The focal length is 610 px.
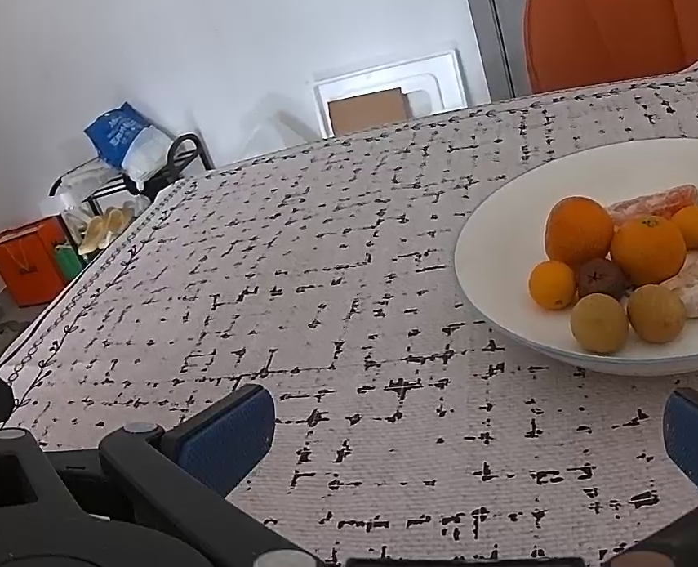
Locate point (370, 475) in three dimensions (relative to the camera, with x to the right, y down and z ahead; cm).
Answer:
(0.7, 8.4, 25.9)

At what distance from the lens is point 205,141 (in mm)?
2097

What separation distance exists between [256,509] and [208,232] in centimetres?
33.8

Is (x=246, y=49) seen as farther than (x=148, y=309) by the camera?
Yes

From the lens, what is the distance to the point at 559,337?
270mm

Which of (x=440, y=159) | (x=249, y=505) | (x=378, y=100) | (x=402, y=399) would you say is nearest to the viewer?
(x=249, y=505)

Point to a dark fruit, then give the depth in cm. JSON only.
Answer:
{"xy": [602, 278], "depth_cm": 27.7}

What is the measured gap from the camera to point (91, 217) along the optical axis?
89.09 inches

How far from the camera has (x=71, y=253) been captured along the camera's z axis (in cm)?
225.6

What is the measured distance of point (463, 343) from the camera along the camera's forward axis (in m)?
0.311

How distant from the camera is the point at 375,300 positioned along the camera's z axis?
0.373 m

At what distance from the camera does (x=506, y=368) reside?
28.4 cm

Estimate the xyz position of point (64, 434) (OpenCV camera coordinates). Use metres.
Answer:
(-0.187, 0.097, 0.358)

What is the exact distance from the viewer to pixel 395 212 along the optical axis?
45.0 cm

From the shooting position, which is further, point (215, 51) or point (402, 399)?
point (215, 51)

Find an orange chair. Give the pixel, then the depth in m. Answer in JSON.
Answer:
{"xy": [682, 0], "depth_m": 0.710}

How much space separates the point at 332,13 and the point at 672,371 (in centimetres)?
176.5

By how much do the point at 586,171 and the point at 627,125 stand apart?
0.140 meters

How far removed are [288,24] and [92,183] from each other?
0.921m
